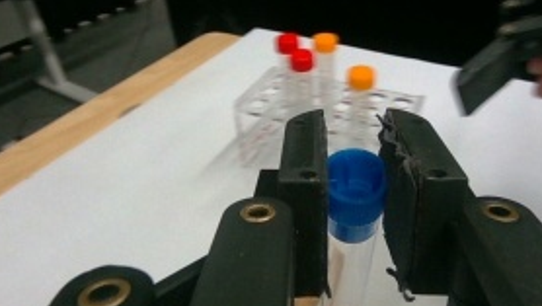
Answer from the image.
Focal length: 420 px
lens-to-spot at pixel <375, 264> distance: 32.2 centimeters
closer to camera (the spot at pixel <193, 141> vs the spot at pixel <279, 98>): the spot at pixel <279, 98>
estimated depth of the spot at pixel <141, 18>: 246.9 centimeters
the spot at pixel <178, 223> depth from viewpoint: 37.6 centimeters
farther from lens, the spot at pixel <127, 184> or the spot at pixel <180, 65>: the spot at pixel <180, 65>
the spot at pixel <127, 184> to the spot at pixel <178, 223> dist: 7.9 centimeters
